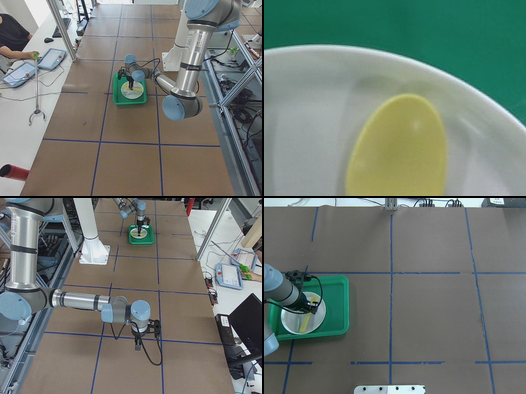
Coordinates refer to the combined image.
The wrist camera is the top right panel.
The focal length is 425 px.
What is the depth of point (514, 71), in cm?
15.5
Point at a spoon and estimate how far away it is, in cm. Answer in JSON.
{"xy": [396, 173], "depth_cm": 14.3}
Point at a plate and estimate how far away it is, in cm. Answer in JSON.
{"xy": [302, 95], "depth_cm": 14.5}
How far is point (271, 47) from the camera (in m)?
0.153
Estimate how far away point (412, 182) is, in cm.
14.3
